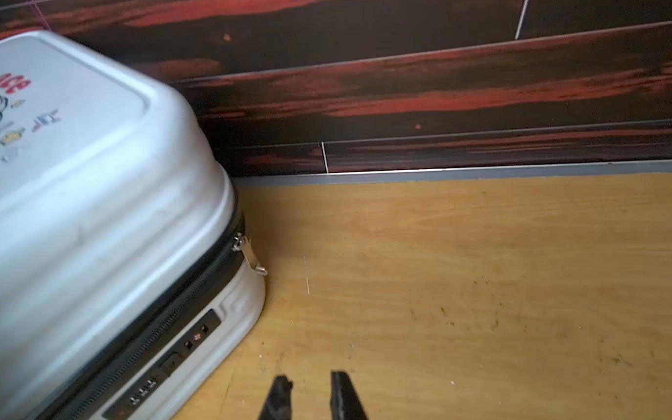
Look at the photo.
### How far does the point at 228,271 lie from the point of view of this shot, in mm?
261 millimeters

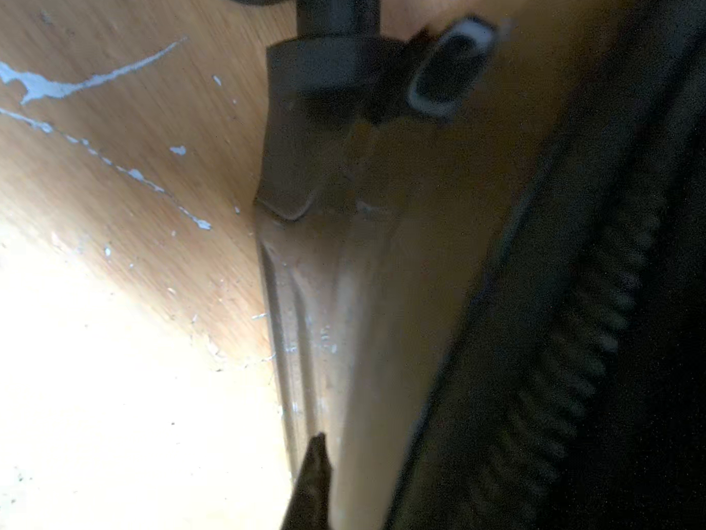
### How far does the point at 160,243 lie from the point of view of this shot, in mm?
116 millimeters

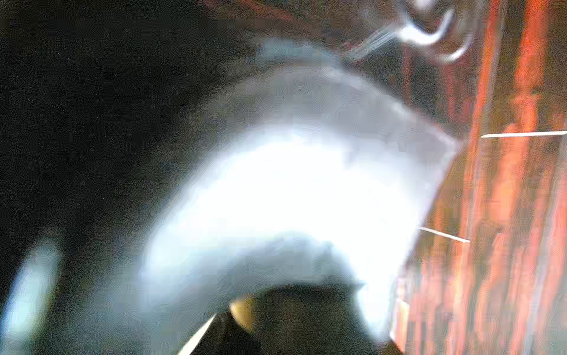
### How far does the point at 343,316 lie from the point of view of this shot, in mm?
71 millimeters

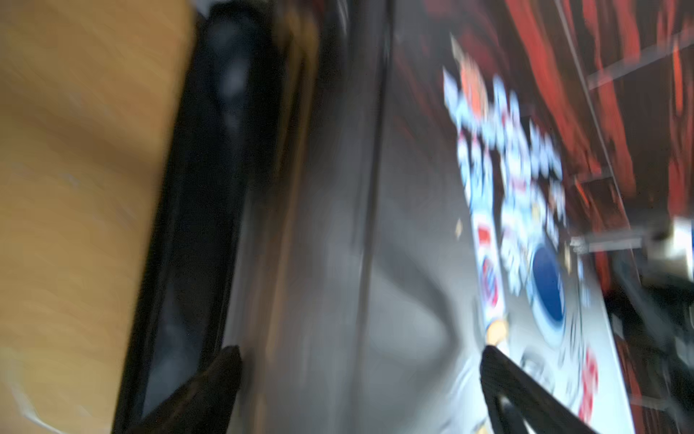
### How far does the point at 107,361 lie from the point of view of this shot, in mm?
179 millimeters

